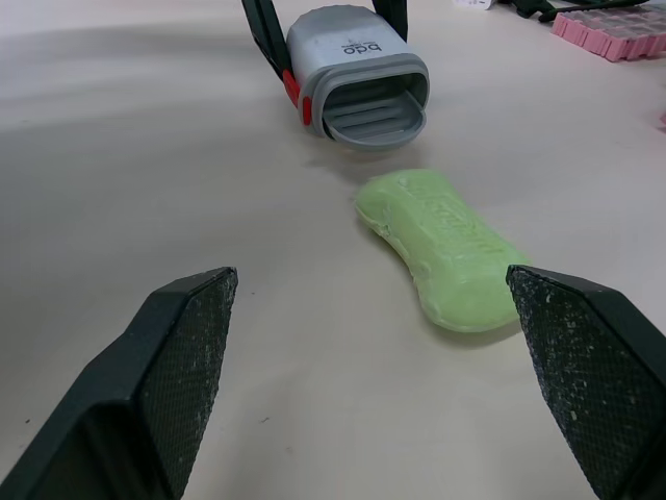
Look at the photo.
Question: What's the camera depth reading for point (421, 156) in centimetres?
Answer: about 25.0 centimetres

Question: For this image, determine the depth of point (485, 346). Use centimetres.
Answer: about 15.3 centimetres

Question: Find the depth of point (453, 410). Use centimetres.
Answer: about 13.0 centimetres

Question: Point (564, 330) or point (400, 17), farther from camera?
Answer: point (400, 17)

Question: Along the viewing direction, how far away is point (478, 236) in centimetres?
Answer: about 17.0 centimetres

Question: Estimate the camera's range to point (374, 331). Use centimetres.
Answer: about 15.8 centimetres

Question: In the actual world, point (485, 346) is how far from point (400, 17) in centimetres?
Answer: about 19.5 centimetres

